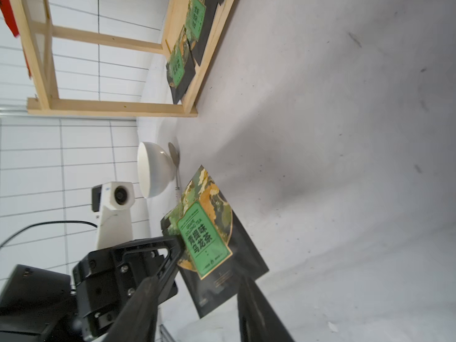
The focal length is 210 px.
Q1. In this image, is the spoon located at (174, 159) less than 660 mm from the tips of the fingers? Yes or no?
A1. Yes

Q2. In this image, is the white bowl located at (153, 171) less than 200 mm from the tips of the fingers? Yes or no?
A2. No

